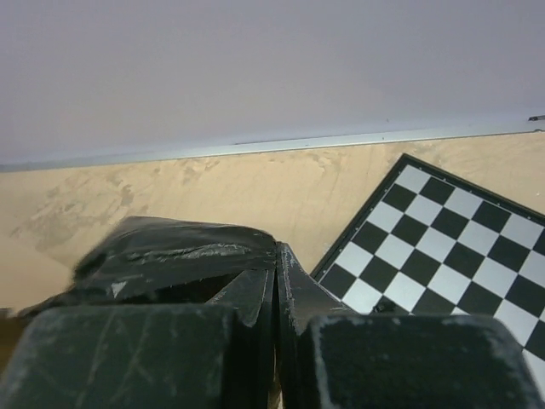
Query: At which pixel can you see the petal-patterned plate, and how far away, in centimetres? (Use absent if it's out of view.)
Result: absent
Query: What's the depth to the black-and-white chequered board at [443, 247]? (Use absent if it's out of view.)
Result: 41.1 centimeters.
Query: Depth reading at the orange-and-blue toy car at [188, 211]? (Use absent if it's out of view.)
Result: absent
